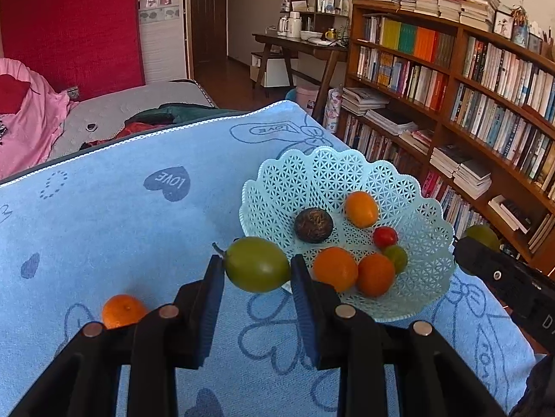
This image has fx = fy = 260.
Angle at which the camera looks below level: 45°
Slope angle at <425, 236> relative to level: 47°
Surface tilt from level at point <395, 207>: 43°
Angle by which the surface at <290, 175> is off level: 54°
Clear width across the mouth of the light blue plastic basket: 20.5 cm
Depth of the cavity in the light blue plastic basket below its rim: 5.1 cm
